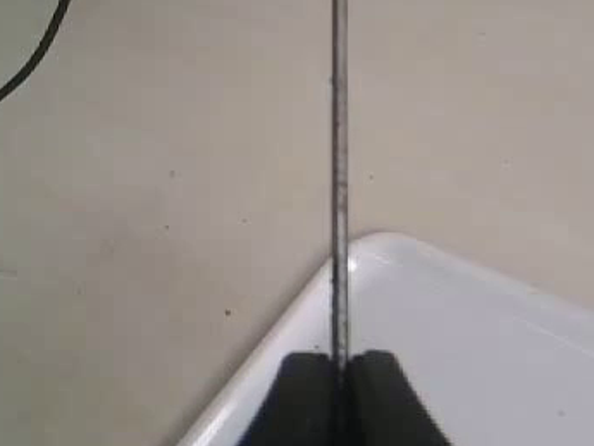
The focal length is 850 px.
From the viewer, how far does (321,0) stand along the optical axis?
0.572 m

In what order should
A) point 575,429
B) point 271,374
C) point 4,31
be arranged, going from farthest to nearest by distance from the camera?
1. point 4,31
2. point 271,374
3. point 575,429

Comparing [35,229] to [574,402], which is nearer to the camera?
[574,402]

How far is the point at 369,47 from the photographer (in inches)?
20.33

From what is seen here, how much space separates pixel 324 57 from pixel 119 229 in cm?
16.4

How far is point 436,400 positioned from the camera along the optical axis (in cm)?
34.5

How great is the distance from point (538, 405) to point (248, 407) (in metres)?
0.126

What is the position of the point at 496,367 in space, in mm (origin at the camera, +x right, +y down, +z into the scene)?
(80, 58, 342)

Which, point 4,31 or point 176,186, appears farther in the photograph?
point 4,31

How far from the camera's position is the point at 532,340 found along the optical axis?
343 mm

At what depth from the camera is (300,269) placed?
1.396ft

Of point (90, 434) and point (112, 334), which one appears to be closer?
point (90, 434)

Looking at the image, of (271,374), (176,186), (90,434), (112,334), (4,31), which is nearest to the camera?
(271,374)

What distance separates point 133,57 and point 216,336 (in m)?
0.285

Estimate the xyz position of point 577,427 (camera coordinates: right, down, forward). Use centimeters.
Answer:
(10.3, 7.5, 31.3)

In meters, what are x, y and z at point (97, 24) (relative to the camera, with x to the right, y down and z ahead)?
(-0.160, -0.159, 0.683)

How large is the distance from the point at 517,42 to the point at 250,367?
0.231 meters

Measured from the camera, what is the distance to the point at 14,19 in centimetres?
74.8

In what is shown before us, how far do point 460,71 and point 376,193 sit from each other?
0.302 feet

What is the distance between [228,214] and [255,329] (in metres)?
0.085

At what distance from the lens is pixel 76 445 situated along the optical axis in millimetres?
416

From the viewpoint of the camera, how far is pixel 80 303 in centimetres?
48.0

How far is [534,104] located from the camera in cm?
42.8
